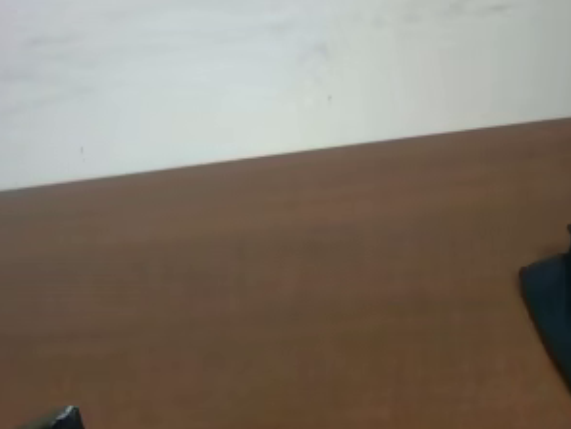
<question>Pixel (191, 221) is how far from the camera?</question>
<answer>56.1 cm or so.</answer>
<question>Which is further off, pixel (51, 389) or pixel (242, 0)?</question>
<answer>Pixel (242, 0) is further.</answer>
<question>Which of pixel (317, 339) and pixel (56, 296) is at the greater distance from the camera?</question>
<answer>Pixel (56, 296) is more distant.</answer>
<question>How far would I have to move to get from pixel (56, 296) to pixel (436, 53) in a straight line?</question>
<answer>Somewhere around 38.3 cm.</answer>
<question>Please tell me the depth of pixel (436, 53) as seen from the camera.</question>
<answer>57.1 cm or so.</answer>
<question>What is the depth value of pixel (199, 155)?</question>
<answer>Maybe 66.1 cm.</answer>
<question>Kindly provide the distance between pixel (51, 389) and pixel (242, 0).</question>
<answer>I get 36.1 cm.</answer>
